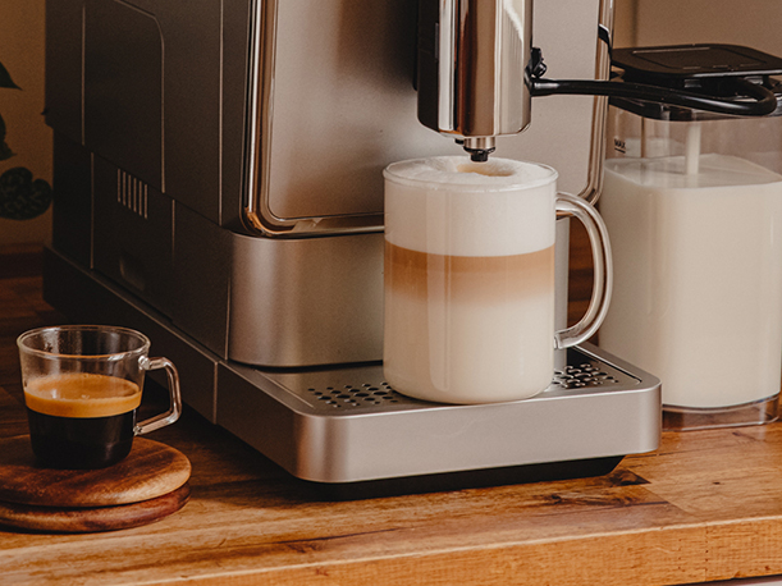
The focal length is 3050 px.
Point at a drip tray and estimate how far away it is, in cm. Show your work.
Position in the image: (435, 433)
Edge pixels: (223, 425), (657, 425)
Apparent size = 657 - 223 = 434 px
Real size ≈ 18.4 cm
Depth = focal length × real size / apparent size = 3050 × 18.4 / 434 = 129.3 cm
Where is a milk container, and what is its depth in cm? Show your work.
Position in the image: (700, 237)
Edge pixels: (691, 49), (708, 425)
Apparent size = √((708 - 691)² + (425 - 49)²) = 376 px
Real size ≈ 17.4 cm
Depth = focal length × real size / apparent size = 3050 × 17.4 / 376 = 141.1 cm
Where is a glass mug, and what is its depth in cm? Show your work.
Position in the image: (479, 278)
Edge pixels: (479, 163), (479, 401)
Apparent size = 401 - 163 = 238 px
Real size ≈ 10.0 cm
Depth = focal length × real size / apparent size = 3050 × 10.0 / 238 = 128.2 cm
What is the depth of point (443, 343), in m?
1.28
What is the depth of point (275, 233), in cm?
131.5
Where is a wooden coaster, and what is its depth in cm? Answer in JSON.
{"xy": [69, 484], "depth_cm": 125.7}
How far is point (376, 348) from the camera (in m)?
1.34
